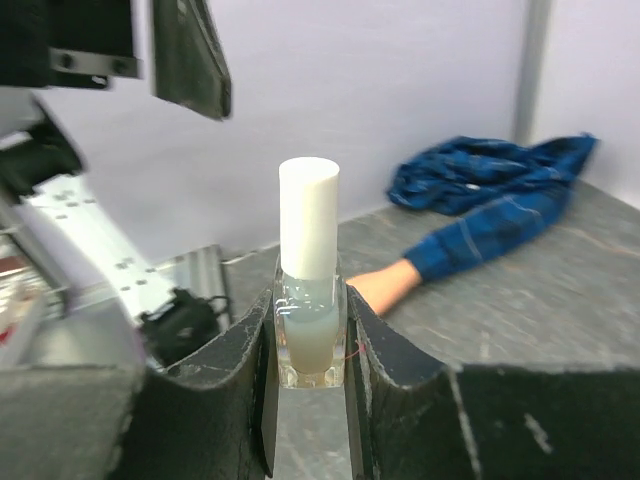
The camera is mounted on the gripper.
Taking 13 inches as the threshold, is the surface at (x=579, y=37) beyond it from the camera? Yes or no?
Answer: Yes
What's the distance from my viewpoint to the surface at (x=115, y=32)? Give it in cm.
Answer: 17.6 centimetres
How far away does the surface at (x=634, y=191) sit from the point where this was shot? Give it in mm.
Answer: 675 millimetres
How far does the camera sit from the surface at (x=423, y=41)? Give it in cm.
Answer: 71.2 centimetres
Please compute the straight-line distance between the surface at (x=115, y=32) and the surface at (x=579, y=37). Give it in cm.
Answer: 80.5 centimetres
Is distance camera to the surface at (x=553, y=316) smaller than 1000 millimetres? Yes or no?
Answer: Yes
